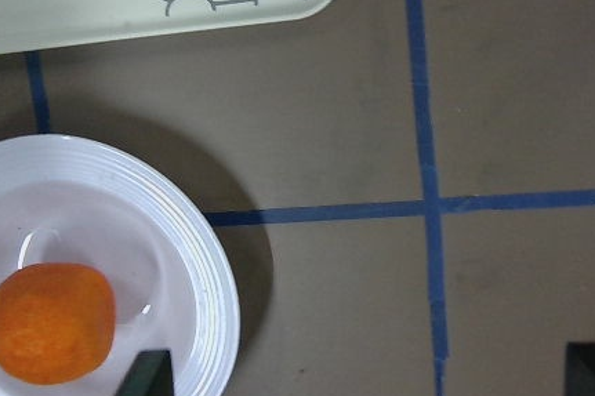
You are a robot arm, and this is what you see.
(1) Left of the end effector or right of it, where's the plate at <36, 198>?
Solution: left
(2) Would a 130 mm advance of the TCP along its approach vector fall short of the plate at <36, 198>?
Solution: Yes.
